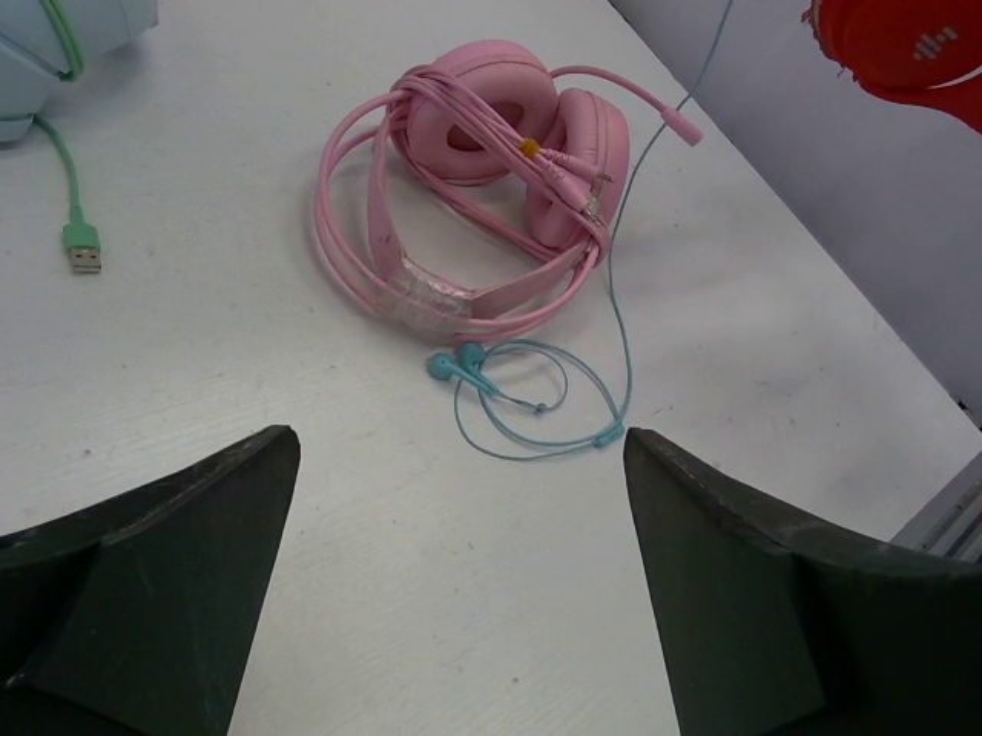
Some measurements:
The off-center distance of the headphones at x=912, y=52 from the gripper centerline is 20.5 cm to the right.
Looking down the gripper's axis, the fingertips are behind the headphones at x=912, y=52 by 21.1 cm.
